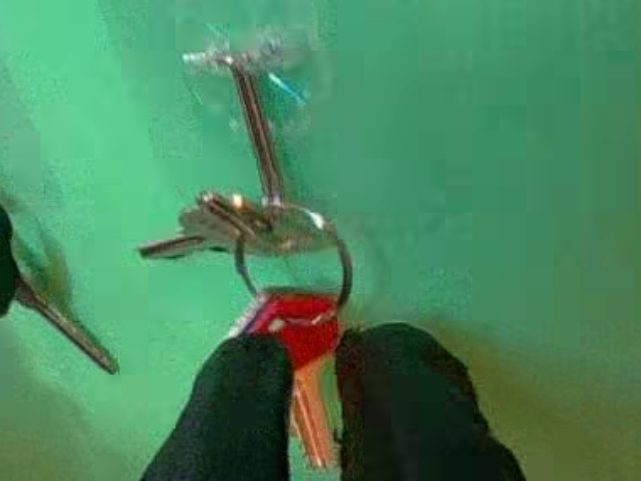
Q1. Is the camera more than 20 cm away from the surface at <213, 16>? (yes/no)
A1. no

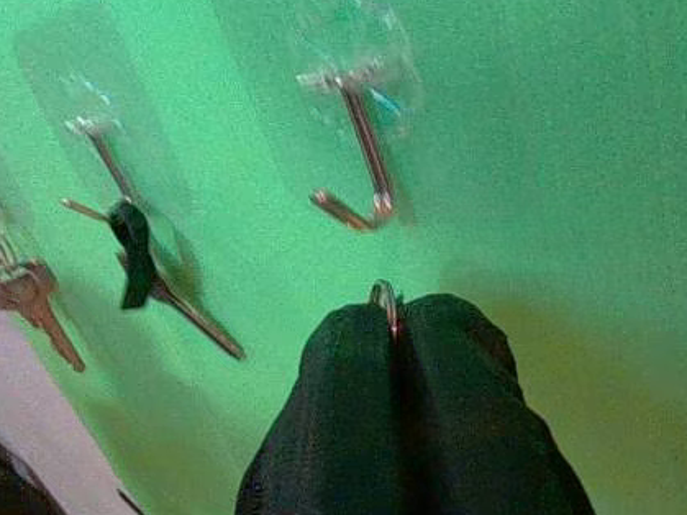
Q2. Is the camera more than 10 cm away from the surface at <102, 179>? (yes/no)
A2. yes

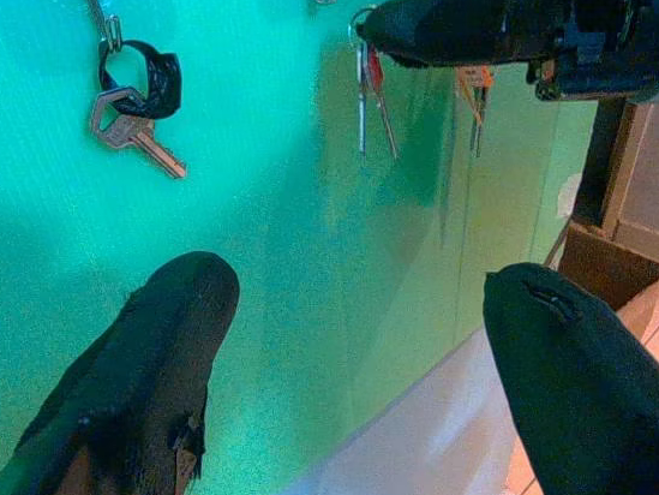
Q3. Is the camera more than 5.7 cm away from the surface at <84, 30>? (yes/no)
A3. yes

